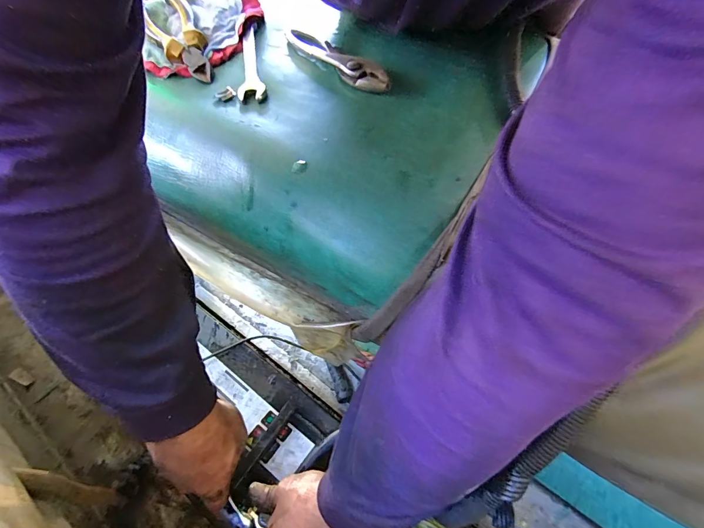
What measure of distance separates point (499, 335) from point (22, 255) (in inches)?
9.53

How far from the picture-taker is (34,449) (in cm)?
49.0

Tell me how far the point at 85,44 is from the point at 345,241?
0.17m

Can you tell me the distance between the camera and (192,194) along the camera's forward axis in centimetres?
31.7

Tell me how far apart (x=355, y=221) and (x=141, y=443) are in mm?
462

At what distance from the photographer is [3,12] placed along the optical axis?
0.14m

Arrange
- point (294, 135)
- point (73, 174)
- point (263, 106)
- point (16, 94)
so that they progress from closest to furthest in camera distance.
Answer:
point (16, 94) → point (73, 174) → point (294, 135) → point (263, 106)

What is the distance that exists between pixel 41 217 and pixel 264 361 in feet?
1.15

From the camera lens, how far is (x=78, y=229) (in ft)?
0.66

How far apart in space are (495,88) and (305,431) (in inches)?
16.26

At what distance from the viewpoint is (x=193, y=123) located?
33.2cm

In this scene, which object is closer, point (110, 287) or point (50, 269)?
point (50, 269)

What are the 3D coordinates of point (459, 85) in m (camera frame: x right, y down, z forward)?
(0.095, -0.157, 0.322)

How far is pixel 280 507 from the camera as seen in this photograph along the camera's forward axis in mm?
339

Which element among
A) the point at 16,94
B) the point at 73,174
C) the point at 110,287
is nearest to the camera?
the point at 16,94

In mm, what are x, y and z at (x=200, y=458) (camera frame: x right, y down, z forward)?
(-135, 173, 325)

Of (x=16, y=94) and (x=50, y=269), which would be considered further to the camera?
(x=50, y=269)

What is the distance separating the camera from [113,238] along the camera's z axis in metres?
0.22

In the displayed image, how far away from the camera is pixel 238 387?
1.567ft

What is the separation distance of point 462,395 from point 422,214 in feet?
0.43

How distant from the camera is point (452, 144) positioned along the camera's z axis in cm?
28.8

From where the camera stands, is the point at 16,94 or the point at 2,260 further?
the point at 2,260

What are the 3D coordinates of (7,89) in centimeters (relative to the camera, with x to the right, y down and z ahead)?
(-15.2, -7.7, 16.1)
